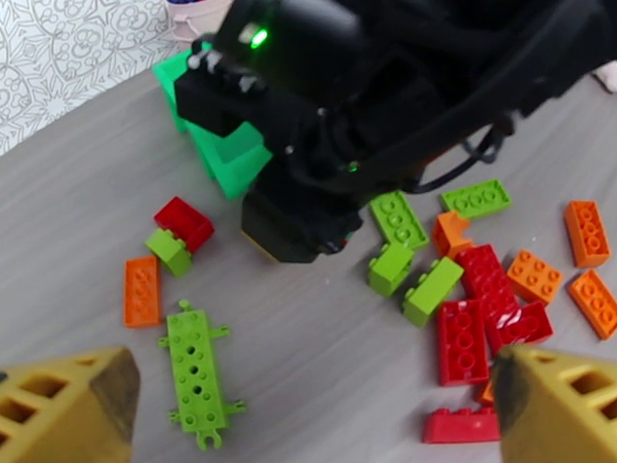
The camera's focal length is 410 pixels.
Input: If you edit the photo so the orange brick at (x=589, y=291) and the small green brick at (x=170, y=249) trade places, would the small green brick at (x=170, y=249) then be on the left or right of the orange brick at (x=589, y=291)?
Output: right
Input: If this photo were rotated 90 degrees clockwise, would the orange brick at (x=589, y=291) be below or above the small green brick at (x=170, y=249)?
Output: below
